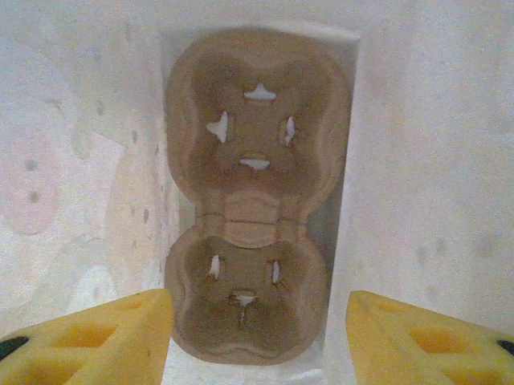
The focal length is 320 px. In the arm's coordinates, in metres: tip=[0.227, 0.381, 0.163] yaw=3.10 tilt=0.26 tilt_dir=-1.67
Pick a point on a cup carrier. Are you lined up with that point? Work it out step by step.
Cup carrier: at (250, 200)
Going straight down, the gripper lands at: (256, 209)
Error right in the image ~ -0.004 m
Error up in the image ~ 0.005 m
Image right, in the arm's axes = (cos(yaw), sin(yaw)) = (cos(3.10), sin(3.10)) = (-0.999, 0.042)
Image up, in the arm's axes = (-sin(yaw), cos(yaw)) = (-0.042, -0.999)
Move = error right * image right + error up * image up = -0.004 * (-0.999, 0.042) + 0.005 * (-0.042, -0.999) = (0.004, -0.005) m
Goal = tip + move = (0.227, 0.381) + (0.004, -0.005) = (0.231, 0.376) m
Length of the move = sqrt(0.004**2 + (-0.005)**2) = 0.006 m
Lined up (within 0.02 m)? 0.006 < 0.02, so yes
